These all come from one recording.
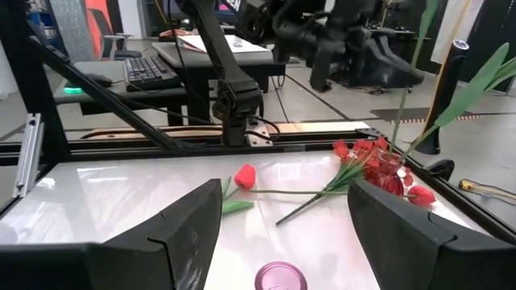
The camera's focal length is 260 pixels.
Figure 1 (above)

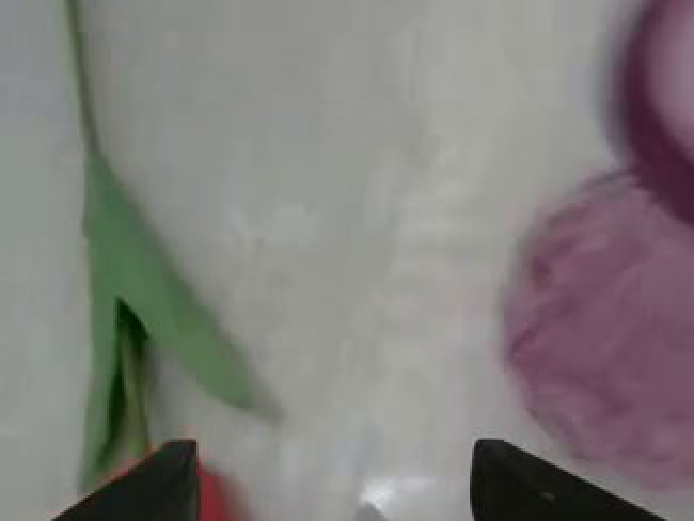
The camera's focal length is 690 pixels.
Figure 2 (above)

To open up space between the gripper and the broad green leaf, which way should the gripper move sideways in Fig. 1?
Left
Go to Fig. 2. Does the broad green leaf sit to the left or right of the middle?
Left
